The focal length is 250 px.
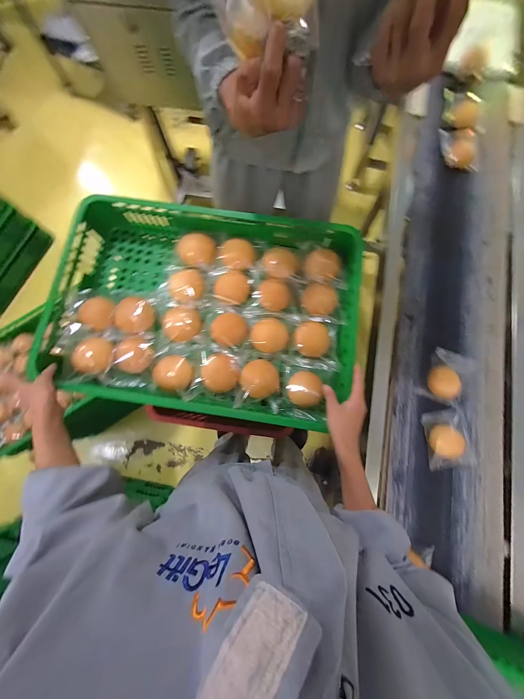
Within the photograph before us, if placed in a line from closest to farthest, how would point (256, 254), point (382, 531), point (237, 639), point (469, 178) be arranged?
point (237, 639) → point (382, 531) → point (256, 254) → point (469, 178)

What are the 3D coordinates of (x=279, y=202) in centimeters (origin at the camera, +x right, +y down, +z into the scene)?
(6.5, -53.4, 90.9)

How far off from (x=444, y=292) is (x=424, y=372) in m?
0.265

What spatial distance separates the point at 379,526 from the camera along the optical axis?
0.358 metres

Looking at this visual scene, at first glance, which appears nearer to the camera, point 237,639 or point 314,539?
point 237,639

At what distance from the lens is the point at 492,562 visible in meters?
0.605

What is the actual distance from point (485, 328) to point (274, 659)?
92.0cm

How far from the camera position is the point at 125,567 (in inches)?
7.95

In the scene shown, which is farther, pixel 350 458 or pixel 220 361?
pixel 220 361

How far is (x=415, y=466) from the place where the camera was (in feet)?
2.142

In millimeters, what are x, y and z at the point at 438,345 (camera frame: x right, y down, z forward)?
(484, -11, 689)

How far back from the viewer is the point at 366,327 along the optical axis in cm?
77.9

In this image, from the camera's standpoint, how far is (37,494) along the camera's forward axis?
13.11 inches

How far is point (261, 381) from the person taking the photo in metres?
0.509

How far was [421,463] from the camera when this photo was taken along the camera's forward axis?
0.651 meters

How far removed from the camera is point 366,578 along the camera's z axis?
215mm

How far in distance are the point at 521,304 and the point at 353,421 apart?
0.764 m

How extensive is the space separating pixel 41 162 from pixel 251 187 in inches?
57.34

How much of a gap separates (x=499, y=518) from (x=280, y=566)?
0.790 metres

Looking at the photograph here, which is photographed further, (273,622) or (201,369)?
(201,369)

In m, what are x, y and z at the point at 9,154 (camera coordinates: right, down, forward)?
(-1.288, -0.993, 1.278)

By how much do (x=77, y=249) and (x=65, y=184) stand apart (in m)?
1.511

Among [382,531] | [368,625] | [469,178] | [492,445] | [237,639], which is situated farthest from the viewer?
[469,178]
